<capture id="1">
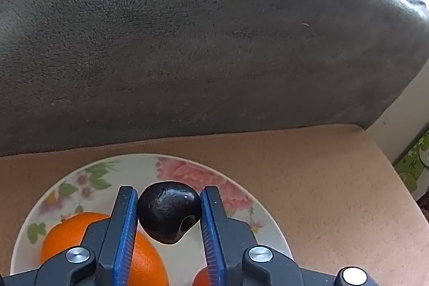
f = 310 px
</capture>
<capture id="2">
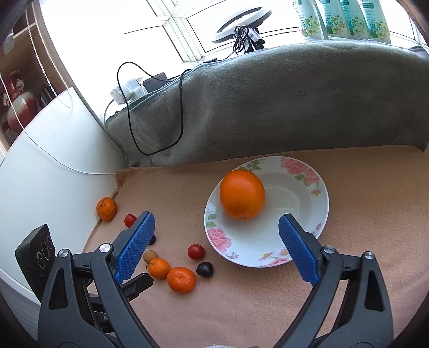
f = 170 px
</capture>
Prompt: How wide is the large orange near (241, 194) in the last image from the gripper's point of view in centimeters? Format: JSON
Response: {"result_cm": 6.4}

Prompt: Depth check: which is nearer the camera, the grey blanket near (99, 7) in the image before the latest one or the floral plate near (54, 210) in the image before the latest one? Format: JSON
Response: {"result": "grey blanket"}

